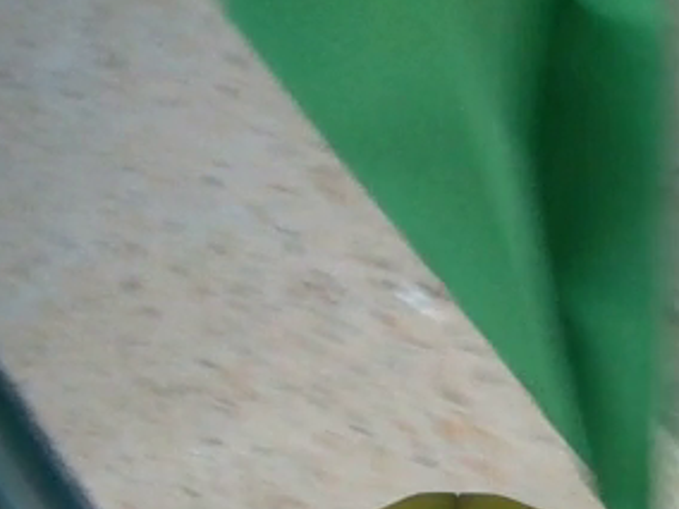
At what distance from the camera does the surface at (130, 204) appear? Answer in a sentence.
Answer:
Along the camera's viewing axis, the surface at (130, 204) is 23.1 cm out.
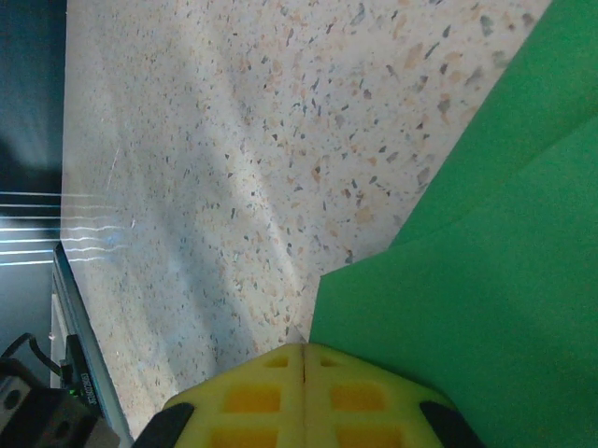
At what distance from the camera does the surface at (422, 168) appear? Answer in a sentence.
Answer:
Along the camera's viewing axis, the surface at (422, 168) is 7.6 cm out.
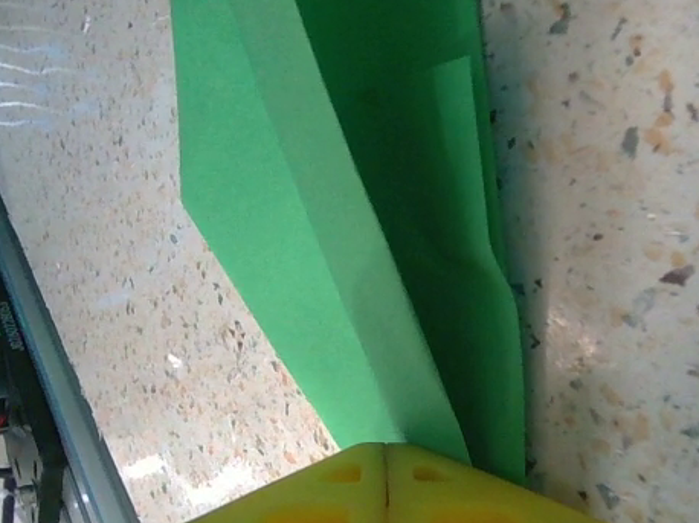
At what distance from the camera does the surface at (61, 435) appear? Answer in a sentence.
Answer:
Along the camera's viewing axis, the surface at (61, 435) is 28.8 cm out.
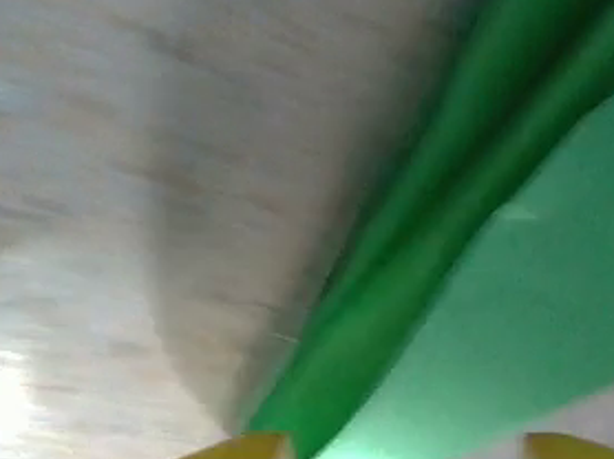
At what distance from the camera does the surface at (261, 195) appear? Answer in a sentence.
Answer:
Along the camera's viewing axis, the surface at (261, 195) is 12.2 cm out.
